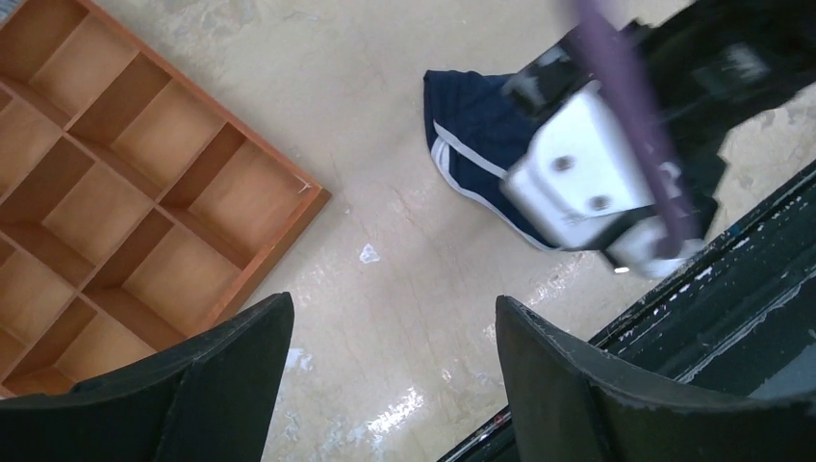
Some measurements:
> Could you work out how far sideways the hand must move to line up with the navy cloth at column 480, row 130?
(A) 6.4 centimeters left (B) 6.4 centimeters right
B
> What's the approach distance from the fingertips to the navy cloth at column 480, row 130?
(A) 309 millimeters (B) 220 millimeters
B
